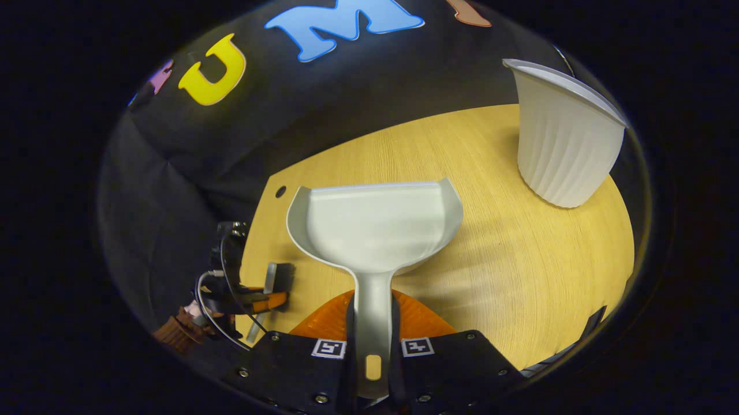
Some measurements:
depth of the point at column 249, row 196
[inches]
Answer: 27.3
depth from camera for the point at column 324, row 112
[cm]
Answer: 44.0
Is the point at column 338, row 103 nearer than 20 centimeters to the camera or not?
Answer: No
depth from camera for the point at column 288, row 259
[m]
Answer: 0.394
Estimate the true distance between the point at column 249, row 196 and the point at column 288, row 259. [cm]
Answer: 50.2
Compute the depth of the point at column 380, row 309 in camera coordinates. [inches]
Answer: 4.3
